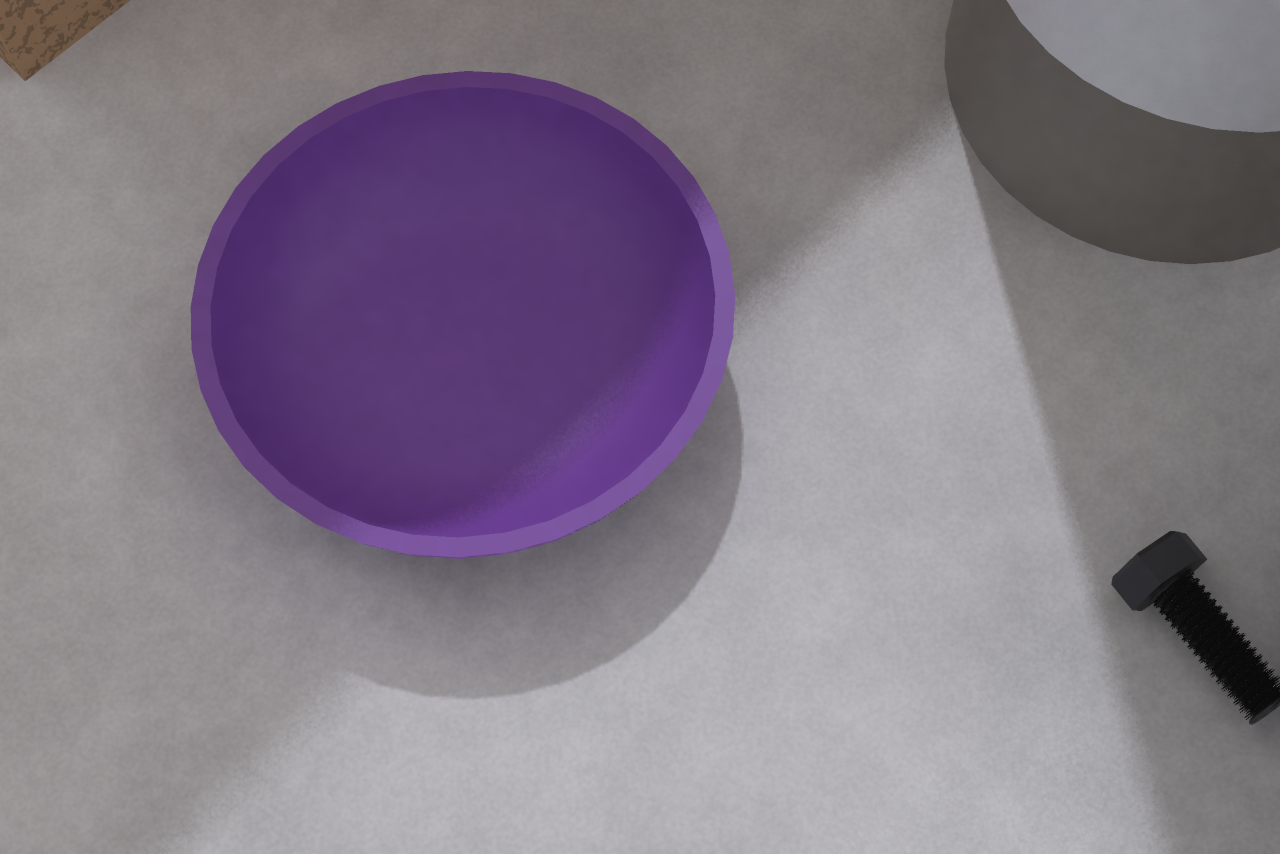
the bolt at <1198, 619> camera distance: 11.4 inches
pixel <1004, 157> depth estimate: 12.7 inches
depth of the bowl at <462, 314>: 12.5 inches
